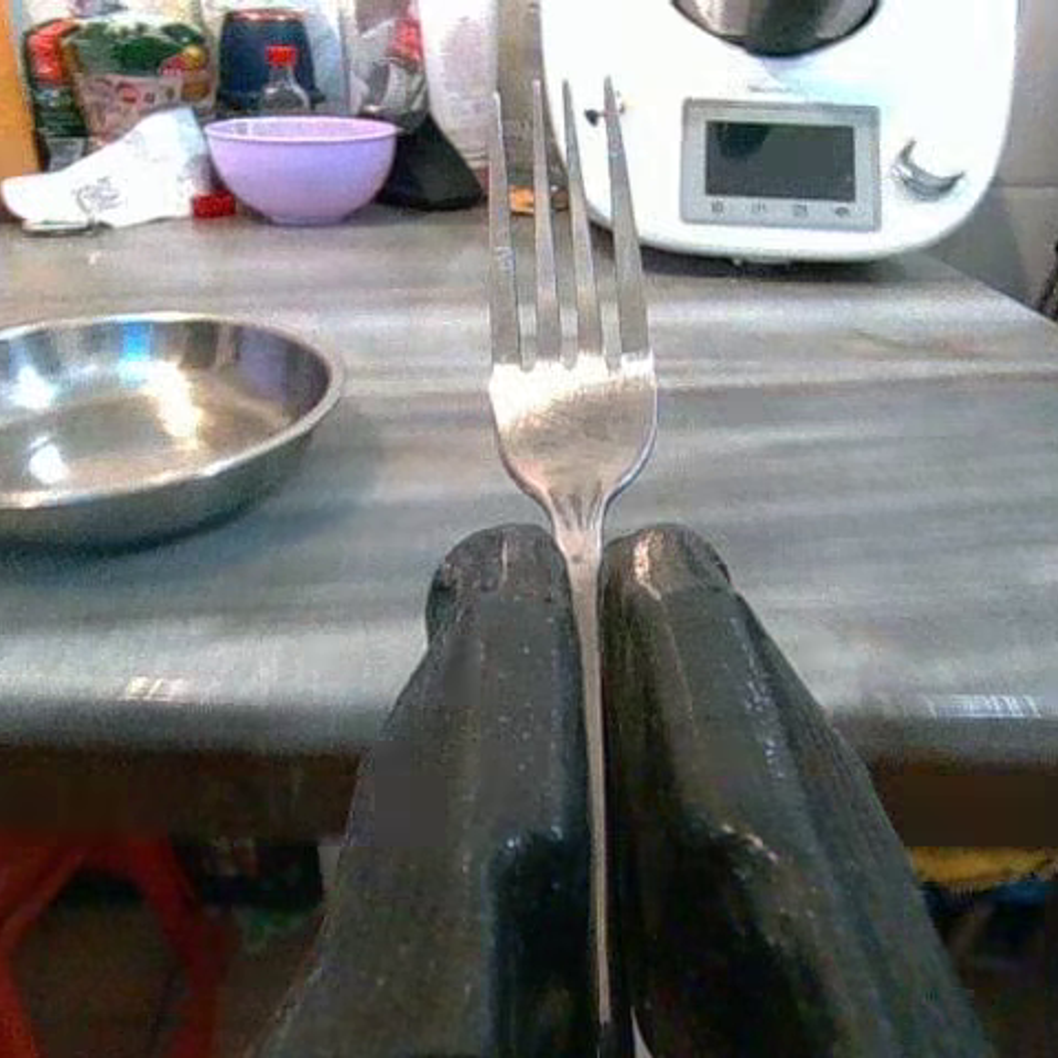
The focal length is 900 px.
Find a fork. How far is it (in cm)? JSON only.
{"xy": [571, 402], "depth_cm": 12.3}
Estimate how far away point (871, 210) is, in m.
0.540
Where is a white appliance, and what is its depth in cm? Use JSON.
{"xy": [849, 148], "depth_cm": 54.8}
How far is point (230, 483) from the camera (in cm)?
26.4
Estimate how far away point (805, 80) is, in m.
0.561
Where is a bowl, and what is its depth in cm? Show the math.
Location: (300, 170)
Edges: (217, 170), (389, 170)
Span in the image = 389 − 217 = 172 px
Actual span ≈ 12.4 cm
Distance = focal length × actual span / span in the image = 900 × 12.4 / 172 = 64.9 cm
